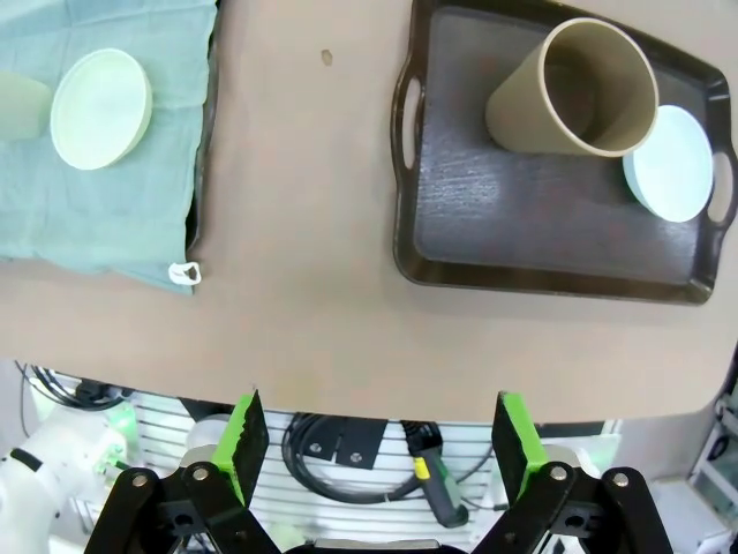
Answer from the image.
1. Check whether the distance from the camera to the spot at pixel (367, 66) is below 21 cm. True or false?
false
2. What's the z-distance of the spot at pixel (296, 179) from the camera?
~37.3 cm
3. Which lies at the greater depth: the spot at pixel (466, 62) or the spot at pixel (286, 307)?
the spot at pixel (286, 307)
4. camera to the spot at pixel (377, 39) distance pls
~34.1 cm
